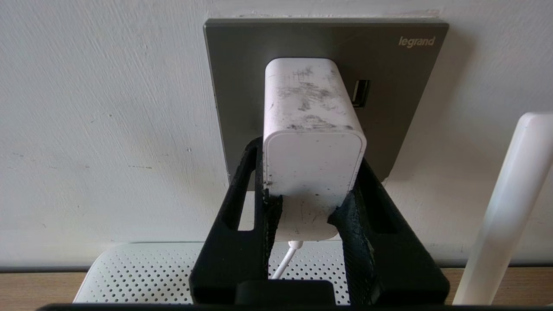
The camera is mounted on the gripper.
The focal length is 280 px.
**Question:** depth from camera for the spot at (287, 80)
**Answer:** Roughly 3.9 inches.

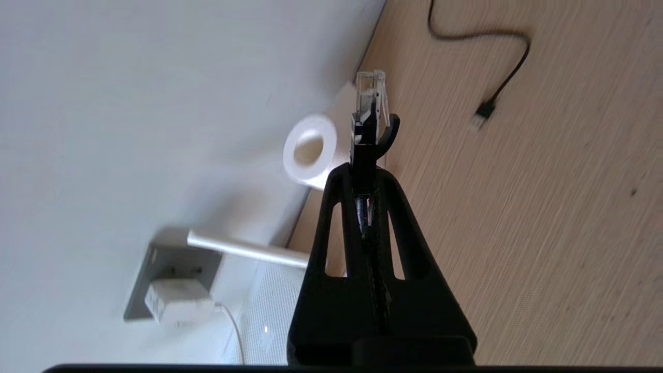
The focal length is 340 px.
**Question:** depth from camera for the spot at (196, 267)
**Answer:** Roughly 16.2 inches.

